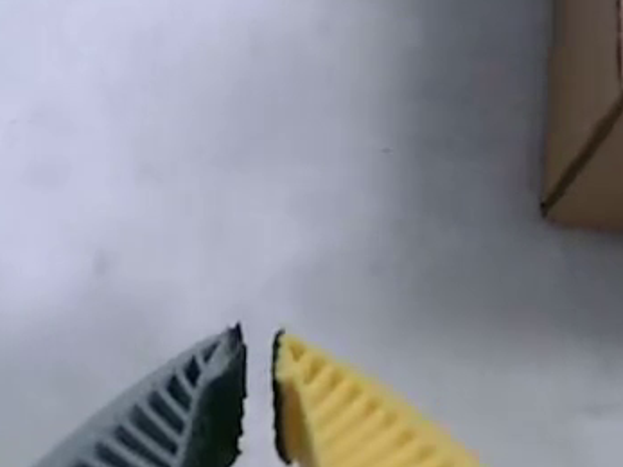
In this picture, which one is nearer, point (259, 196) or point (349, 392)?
point (349, 392)

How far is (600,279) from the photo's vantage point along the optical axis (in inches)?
7.04

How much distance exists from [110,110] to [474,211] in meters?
0.086

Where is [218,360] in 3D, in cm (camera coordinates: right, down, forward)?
(-1.4, 1.9, 12.0)

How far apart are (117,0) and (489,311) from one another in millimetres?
114

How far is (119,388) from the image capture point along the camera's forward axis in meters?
0.164

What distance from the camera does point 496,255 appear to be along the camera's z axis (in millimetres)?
179

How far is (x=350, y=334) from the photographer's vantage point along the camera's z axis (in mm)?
171

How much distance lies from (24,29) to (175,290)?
7.4cm

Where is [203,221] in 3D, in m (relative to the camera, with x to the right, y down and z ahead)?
(-0.024, -0.003, 0.178)

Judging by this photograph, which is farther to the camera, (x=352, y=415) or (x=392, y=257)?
(x=392, y=257)

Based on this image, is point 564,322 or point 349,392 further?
point 564,322

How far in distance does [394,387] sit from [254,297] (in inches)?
1.36

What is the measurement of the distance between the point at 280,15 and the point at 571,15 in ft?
0.223

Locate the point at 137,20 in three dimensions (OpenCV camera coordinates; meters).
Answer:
(-0.042, -0.051, 0.193)

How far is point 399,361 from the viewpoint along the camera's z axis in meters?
0.169

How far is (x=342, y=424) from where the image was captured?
4.31 inches

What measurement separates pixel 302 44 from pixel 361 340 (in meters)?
0.073

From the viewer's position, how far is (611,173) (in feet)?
0.503

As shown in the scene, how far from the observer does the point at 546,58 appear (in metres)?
0.197

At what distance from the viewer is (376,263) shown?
0.580 ft
